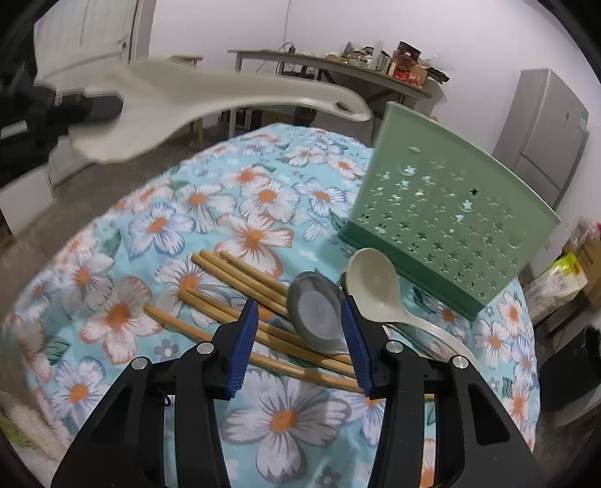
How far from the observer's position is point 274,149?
342 millimetres

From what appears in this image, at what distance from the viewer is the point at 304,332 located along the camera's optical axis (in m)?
0.126

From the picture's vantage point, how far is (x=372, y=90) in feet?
5.238

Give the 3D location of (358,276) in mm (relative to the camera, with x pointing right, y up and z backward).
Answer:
(47, -22, -174)

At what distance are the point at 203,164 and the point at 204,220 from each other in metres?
0.138

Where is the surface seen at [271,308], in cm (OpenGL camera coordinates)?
(-1.9, -4.2, -15.9)

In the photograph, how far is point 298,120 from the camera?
139.0 cm

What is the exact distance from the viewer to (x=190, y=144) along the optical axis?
1491mm

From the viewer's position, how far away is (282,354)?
0.456 ft

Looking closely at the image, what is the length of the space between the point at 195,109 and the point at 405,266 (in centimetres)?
21.4

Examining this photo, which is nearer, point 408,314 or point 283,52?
point 408,314

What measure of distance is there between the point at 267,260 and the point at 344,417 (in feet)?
0.434

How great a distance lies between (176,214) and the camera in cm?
19.7

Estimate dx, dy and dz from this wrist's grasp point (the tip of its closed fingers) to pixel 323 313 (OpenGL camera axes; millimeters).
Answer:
(15, -3, -8)

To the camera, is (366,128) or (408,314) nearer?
(408,314)

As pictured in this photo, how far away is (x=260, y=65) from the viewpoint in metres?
1.469

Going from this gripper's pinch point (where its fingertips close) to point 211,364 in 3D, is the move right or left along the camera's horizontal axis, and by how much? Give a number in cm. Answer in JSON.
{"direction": "left", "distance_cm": 3.2}

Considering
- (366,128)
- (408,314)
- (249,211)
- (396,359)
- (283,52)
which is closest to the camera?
(396,359)

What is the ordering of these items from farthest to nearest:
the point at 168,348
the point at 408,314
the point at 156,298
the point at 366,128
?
1. the point at 366,128
2. the point at 408,314
3. the point at 156,298
4. the point at 168,348

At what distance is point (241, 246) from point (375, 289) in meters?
0.117

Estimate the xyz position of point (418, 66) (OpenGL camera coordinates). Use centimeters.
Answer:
(101.6, 153.0, -128.5)

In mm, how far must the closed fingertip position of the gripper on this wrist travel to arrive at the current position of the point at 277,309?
34

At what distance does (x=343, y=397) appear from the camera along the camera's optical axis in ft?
0.404

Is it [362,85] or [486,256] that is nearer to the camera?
[486,256]

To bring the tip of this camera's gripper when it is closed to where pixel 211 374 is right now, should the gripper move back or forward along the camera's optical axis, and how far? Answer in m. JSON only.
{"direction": "back", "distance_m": 0.064}

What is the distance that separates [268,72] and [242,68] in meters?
0.233

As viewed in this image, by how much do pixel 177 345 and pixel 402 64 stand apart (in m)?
1.761
